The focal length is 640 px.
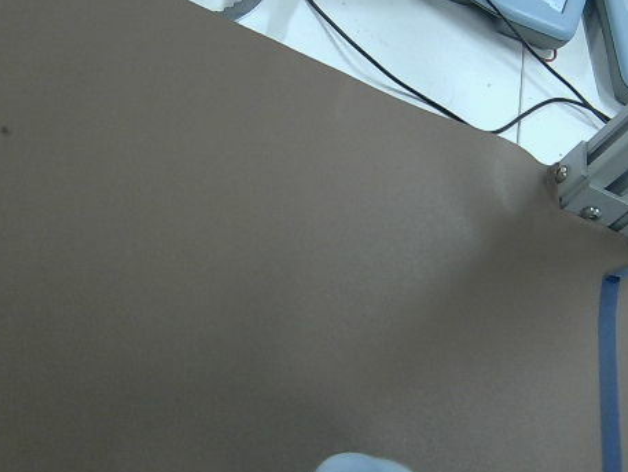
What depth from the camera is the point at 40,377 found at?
0.692 ft

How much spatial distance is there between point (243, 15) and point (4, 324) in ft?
1.029

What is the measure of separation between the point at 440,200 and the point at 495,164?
49 mm

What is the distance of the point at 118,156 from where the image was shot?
0.867 feet

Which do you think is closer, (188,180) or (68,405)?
(68,405)

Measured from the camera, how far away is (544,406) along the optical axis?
0.268 meters

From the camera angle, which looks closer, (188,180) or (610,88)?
(188,180)

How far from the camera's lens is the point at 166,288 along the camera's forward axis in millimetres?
241

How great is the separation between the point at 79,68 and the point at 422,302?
18.1cm

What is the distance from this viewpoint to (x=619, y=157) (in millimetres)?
301

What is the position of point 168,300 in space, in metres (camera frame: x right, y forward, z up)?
(-0.053, 0.239, -0.024)

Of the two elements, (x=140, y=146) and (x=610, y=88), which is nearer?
(x=140, y=146)

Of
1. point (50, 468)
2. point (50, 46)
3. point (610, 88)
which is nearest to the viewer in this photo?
point (50, 468)

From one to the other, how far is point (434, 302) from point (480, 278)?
1.18 inches

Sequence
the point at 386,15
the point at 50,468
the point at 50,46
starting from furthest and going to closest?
the point at 386,15 → the point at 50,46 → the point at 50,468

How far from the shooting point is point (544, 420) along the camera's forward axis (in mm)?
265

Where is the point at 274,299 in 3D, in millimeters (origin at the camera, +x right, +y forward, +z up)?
(-16, 254, -25)

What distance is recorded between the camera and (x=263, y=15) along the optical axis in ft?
1.648

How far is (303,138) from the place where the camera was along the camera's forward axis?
0.303 m

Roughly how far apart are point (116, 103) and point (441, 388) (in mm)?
181

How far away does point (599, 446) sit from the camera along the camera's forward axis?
0.267m

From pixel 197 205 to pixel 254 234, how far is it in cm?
2.6

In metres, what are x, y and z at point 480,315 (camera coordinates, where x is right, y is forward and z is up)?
(0.074, 0.282, -0.035)
